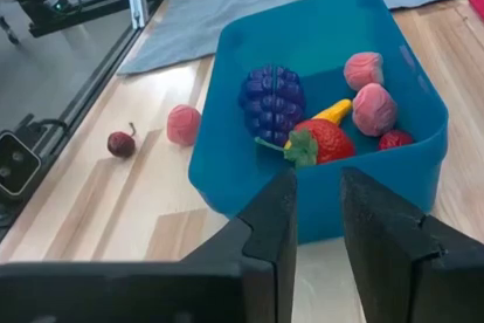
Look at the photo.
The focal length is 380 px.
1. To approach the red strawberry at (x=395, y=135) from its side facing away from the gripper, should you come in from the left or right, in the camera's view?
Right.
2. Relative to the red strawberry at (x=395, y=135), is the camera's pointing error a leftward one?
Yes.
